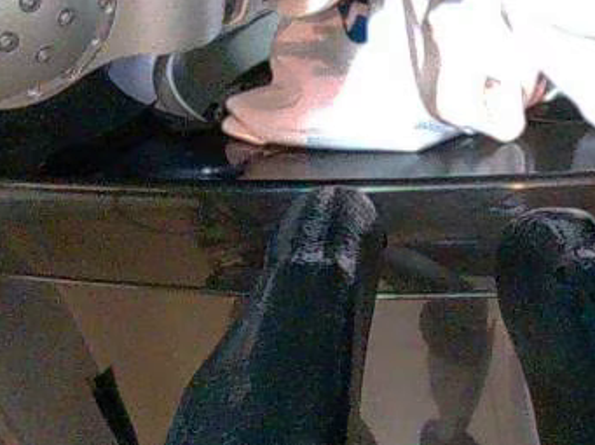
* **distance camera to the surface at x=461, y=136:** 0.335 metres
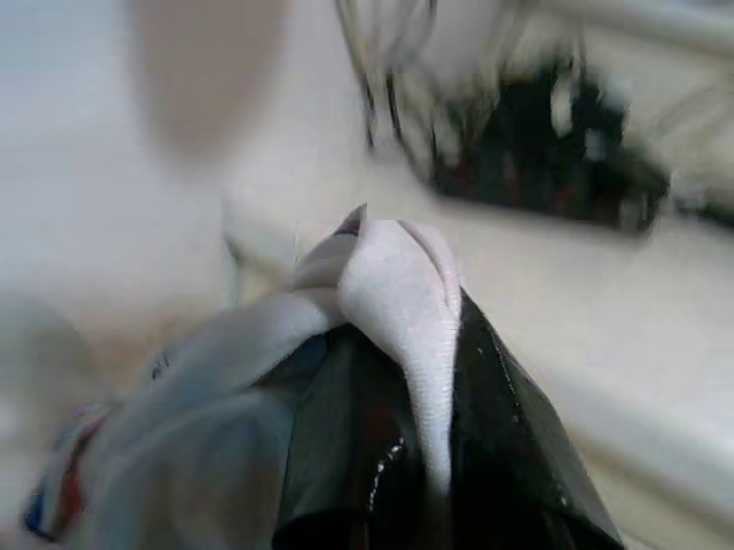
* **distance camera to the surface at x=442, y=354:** 0.063 metres
